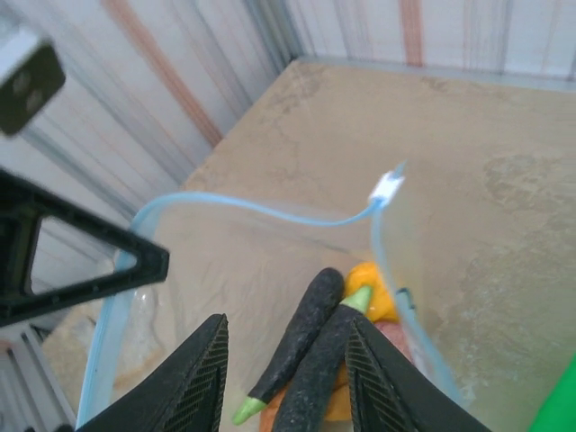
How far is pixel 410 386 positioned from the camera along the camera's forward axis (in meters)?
0.066

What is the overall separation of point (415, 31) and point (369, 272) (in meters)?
0.438

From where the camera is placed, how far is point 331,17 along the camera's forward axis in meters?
0.655

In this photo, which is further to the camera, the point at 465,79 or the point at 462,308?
the point at 465,79

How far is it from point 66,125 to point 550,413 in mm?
654

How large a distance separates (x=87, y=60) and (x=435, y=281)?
57.5 cm

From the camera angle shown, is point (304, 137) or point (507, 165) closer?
point (507, 165)

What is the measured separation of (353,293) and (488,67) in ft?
1.450

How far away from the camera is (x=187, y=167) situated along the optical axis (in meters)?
0.724

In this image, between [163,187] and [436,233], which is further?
[163,187]

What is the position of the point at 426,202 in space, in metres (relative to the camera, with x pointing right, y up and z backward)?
(0.177, 0.015, -0.446)

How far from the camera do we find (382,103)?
575 millimetres

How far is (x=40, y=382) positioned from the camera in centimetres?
52.3

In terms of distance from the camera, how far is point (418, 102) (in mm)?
548

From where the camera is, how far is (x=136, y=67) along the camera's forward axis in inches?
23.05

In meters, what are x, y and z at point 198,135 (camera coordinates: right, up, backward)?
(-0.177, 0.159, -0.717)

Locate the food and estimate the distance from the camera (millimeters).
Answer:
(306, 315), 331 millimeters

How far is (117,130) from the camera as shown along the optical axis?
0.599 meters
